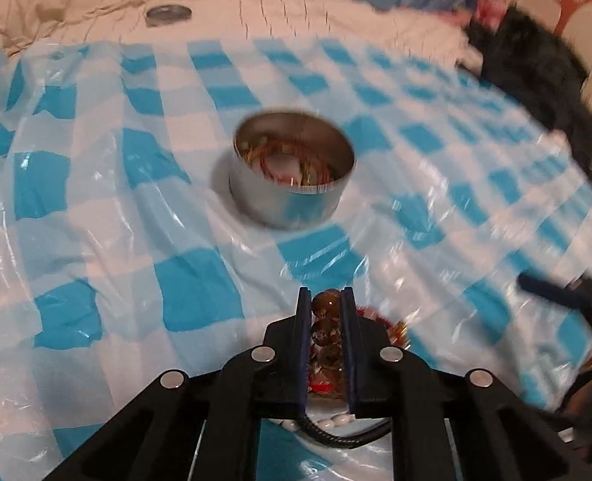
So how far away from us is point [552, 164] in this picture? I need it in mm. Leave out the unit.
Answer: 451
Measure point [194, 237] to point [552, 164], straight line. I need it in mm. Leave out the unit.
Answer: 698
What depth would a depth sensor at the camera report for point [251, 332]? I need it in mm. Leave out the unit.
Answer: 174
